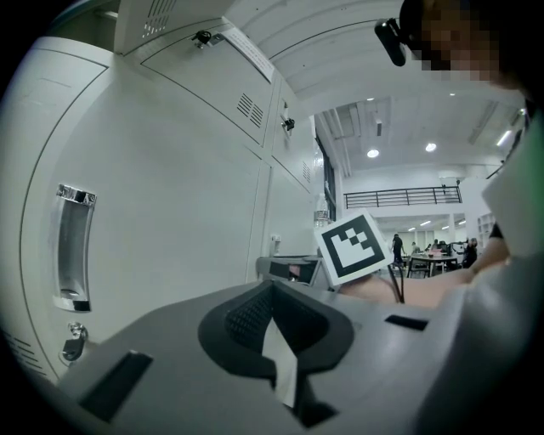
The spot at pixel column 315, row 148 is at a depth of 83 centimetres.
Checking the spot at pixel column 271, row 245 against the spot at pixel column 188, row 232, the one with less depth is the spot at pixel column 188, row 232.
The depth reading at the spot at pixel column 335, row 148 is 432 centimetres.
